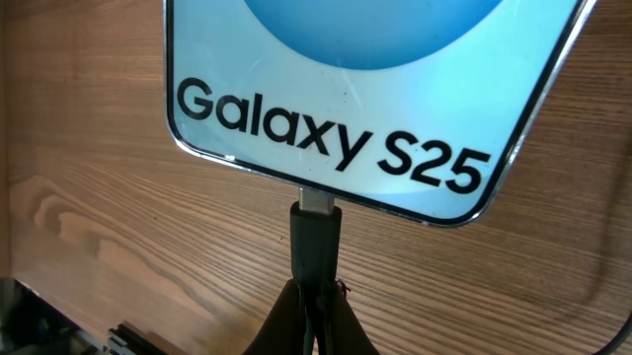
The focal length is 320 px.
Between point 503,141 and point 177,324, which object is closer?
point 503,141

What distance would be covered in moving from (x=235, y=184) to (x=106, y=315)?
351 millimetres

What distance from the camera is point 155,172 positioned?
1.344ft

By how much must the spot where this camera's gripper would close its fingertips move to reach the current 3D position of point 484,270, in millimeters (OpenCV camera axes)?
(127, 35, 141)

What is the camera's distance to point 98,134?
0.468m

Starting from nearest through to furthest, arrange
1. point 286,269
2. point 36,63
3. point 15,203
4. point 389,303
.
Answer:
1. point 389,303
2. point 286,269
3. point 36,63
4. point 15,203

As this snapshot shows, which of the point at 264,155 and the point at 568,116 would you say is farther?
the point at 568,116

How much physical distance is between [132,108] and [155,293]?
0.250 m

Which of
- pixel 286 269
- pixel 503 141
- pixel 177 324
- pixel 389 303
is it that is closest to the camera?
pixel 503 141

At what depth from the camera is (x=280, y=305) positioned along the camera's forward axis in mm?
74

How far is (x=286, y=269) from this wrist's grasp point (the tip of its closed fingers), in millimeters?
236

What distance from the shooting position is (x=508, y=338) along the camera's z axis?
0.758 feet

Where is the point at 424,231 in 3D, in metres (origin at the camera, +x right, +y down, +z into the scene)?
(0.089, 0.044, 0.255)

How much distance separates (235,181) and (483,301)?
0.829ft

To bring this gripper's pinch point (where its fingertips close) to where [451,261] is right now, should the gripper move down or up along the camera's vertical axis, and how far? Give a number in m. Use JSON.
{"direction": "down", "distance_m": 0.031}

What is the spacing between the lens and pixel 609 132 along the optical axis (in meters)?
0.197

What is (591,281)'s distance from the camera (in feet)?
0.676

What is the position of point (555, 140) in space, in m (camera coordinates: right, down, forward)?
(0.161, -0.024, 0.210)

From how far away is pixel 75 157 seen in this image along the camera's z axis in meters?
0.505

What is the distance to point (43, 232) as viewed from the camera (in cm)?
57.7

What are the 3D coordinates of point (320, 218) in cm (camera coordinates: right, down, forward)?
(0.2, 1.0, 7.8)

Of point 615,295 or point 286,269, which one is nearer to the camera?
point 615,295

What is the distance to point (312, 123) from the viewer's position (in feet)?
0.204

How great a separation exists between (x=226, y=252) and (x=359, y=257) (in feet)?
0.523

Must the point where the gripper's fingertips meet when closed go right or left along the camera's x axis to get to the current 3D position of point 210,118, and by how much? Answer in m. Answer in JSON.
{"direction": "left", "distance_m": 0.021}

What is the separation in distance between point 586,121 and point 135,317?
0.552 metres

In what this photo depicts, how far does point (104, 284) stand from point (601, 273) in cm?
59.2
